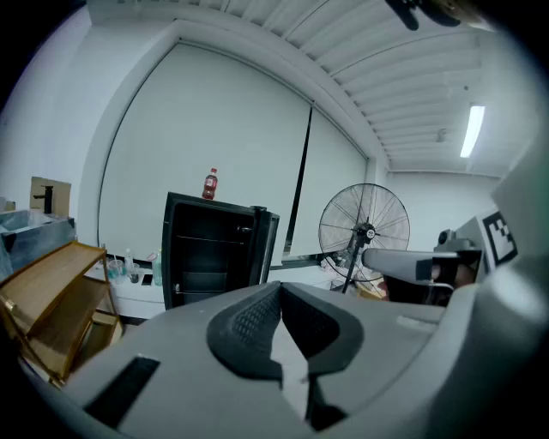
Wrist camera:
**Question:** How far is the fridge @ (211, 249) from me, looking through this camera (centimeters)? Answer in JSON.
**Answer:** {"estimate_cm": 75.0}

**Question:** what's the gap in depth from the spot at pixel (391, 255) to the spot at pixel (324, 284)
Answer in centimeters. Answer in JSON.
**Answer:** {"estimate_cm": 146.9}

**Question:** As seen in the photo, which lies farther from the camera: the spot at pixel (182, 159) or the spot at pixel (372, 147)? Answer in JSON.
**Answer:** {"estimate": "spot at pixel (372, 147)"}

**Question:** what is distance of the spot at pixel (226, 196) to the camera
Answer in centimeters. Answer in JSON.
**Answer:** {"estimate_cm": 99.9}

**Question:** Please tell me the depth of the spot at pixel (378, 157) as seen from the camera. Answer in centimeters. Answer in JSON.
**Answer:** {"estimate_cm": 253.1}

